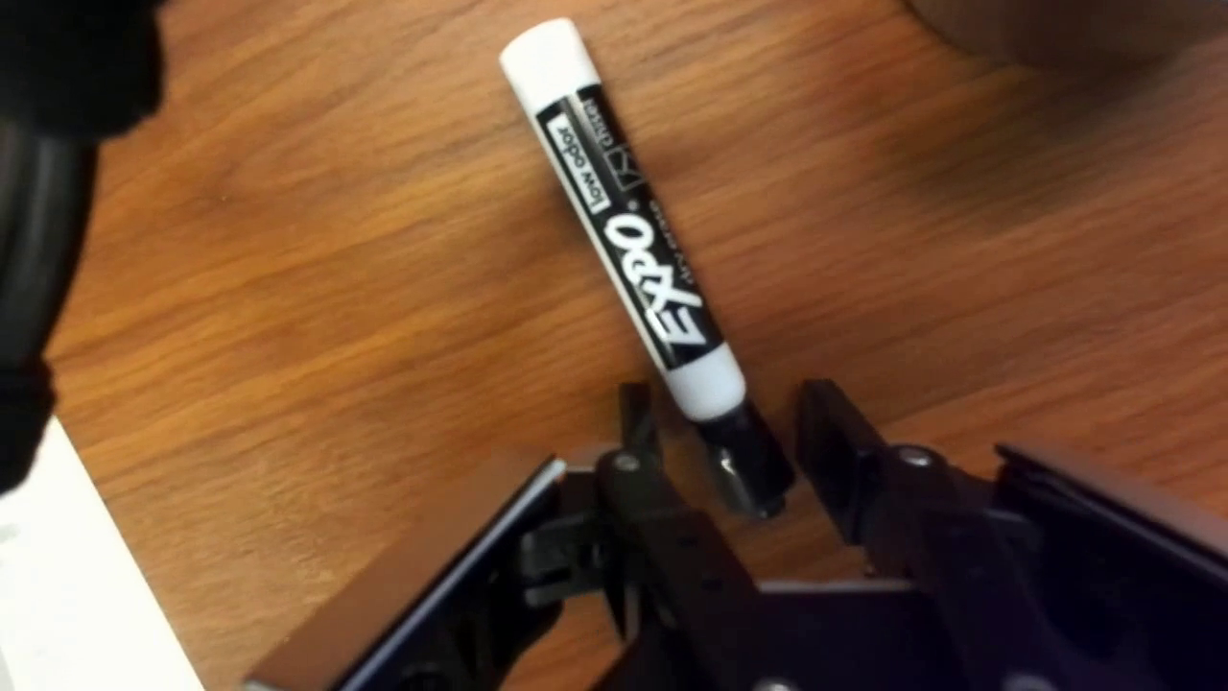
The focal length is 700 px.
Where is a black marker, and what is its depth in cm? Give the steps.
Position in the image: (651, 278)
Edges: (615, 290), (683, 256)
Apparent size = sqrt((683 - 615)**2 + (290 - 256)**2) = 76 px
Actual size ~ 1.7 cm
Depth = focal length * actual size / apparent size = 700 * 1.7 / 76 = 15.7 cm
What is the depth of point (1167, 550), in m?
0.101
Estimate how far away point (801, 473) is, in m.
0.176
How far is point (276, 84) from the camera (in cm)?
17.3
